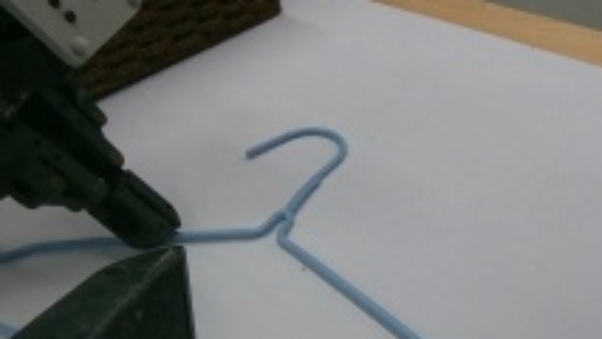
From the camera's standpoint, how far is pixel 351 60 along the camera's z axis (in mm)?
481

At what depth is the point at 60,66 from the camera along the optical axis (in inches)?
10.71

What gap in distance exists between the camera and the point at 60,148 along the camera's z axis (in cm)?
31.5

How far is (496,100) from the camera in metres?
0.405

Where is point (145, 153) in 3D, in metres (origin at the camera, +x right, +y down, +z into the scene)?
(-0.095, -0.009, 0.417)

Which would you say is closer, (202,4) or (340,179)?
(340,179)

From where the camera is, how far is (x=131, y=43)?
48.4 cm

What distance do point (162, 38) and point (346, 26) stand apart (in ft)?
0.478

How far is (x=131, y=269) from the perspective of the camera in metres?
0.085

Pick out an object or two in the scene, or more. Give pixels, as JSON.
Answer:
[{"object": "hanger", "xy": [385, 317]}]

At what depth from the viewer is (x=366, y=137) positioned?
39.4 cm

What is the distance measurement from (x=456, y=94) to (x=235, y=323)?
22.6 centimetres

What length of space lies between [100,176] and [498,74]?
10.66 inches

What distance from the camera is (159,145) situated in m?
0.423

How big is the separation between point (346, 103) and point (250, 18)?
156 mm

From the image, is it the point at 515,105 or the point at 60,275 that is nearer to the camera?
the point at 60,275

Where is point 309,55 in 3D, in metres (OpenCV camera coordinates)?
(0.009, -0.088, 0.497)
